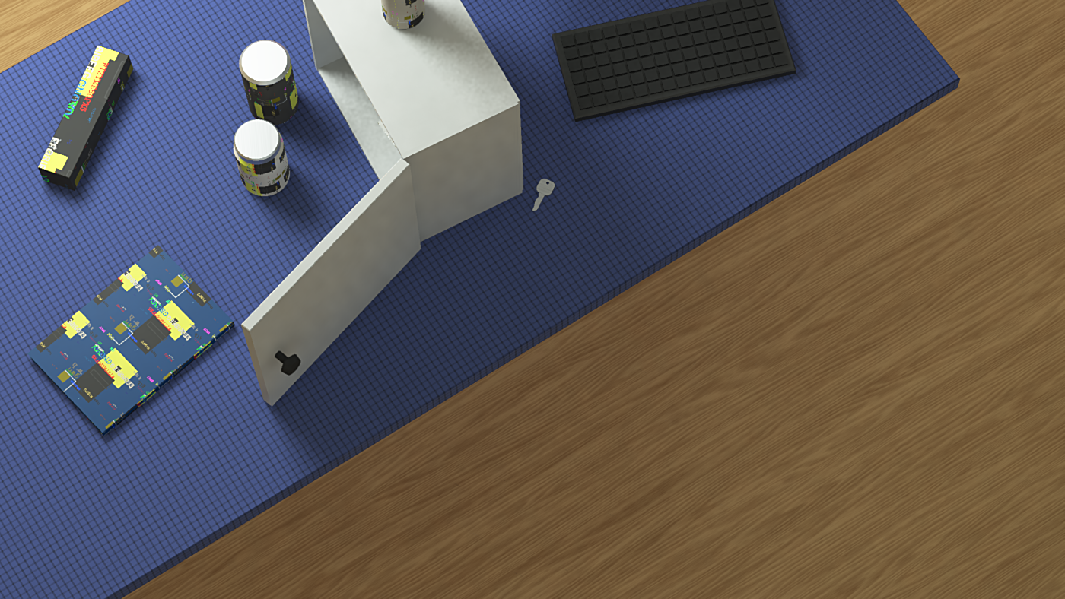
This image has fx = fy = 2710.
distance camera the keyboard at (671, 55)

11.8ft.

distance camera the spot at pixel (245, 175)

11.4ft.

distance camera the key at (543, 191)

11.6ft.

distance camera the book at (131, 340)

11.3ft.

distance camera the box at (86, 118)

11.6ft.

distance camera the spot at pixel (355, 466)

13.5ft.

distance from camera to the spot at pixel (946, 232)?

13.9ft.

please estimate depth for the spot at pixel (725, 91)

11.8ft.

